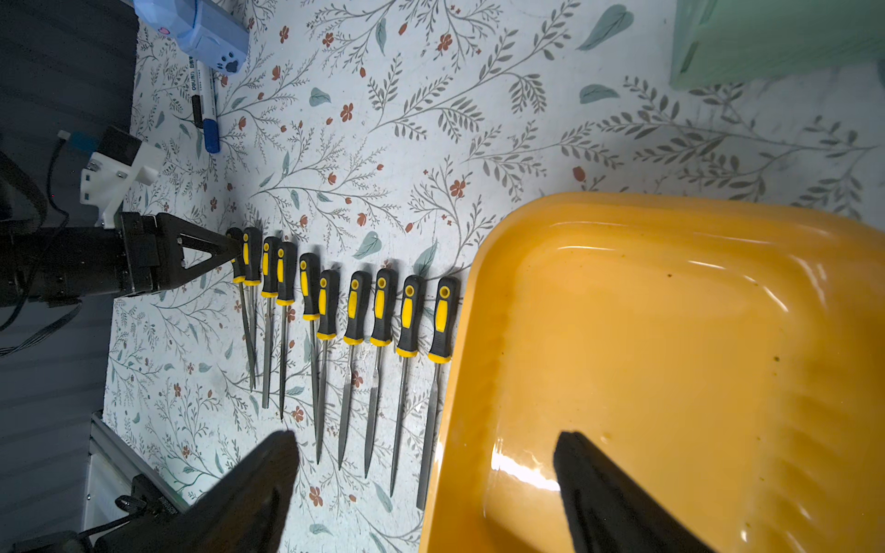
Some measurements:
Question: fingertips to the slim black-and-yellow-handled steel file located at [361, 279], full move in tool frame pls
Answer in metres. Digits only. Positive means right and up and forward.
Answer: -0.06, -0.04, 0.18

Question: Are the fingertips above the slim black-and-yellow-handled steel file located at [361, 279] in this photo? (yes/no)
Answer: no

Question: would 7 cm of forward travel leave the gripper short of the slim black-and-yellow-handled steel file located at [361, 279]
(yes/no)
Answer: yes

